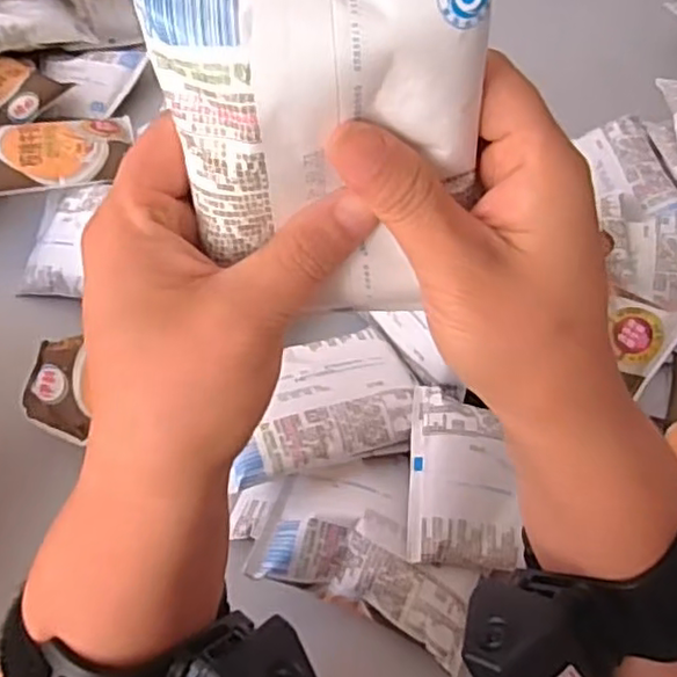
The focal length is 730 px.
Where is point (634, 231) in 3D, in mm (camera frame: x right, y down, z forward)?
(212, -77, 493)

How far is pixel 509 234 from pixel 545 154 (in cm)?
2.5

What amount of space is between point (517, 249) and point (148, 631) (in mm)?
168

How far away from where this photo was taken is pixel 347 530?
39.9cm

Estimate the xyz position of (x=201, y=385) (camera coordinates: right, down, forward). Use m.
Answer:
(-0.038, 0.012, 0.215)

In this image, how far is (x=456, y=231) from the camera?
206 mm

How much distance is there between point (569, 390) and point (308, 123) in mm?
108

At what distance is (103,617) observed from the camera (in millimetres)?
242

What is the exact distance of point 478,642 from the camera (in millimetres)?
241

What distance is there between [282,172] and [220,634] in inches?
6.59

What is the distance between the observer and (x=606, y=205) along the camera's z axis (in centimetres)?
50.8

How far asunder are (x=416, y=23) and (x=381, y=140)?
1.32 inches

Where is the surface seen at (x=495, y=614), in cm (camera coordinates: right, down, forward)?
(5.3, 9.0, 24.4)

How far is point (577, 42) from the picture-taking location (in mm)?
691

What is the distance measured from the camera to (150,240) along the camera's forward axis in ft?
0.72

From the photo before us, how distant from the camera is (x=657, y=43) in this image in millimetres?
663

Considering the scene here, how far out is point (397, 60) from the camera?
0.609 ft
